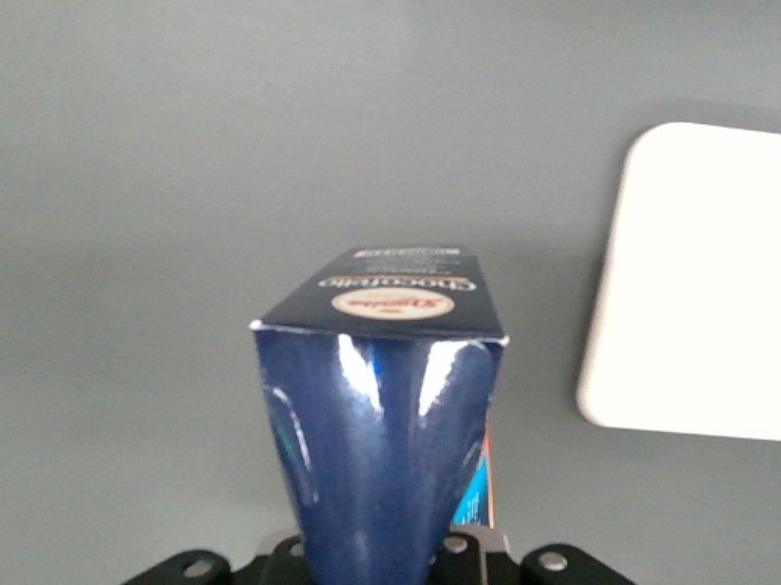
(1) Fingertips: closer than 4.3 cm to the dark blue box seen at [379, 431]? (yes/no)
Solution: no
